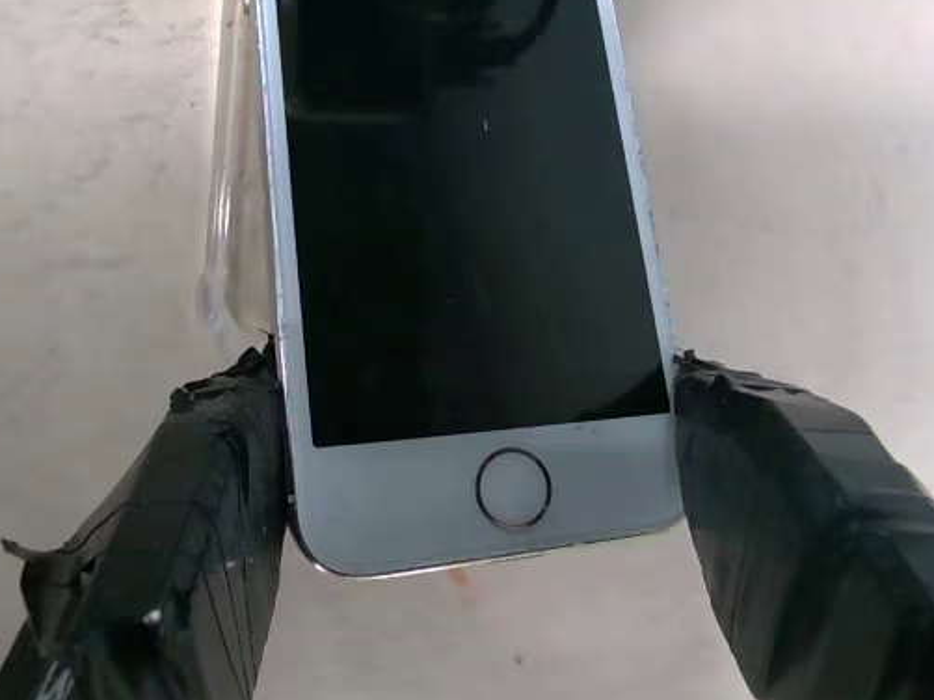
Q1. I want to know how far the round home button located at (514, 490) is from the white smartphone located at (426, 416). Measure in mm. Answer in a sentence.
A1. The distance separating the round home button located at (514, 490) and the white smartphone located at (426, 416) is roughly 15 millimetres.

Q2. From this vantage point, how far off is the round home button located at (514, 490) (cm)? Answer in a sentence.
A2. The distance between the lens and the round home button located at (514, 490) is 9.5 centimetres.

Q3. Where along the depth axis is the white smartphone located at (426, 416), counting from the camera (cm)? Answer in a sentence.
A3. The distance from the camera to the white smartphone located at (426, 416) is 9.4 centimetres.

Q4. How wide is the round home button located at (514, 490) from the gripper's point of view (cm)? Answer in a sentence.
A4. The round home button located at (514, 490) is approximately 1.0 centimetres in width.

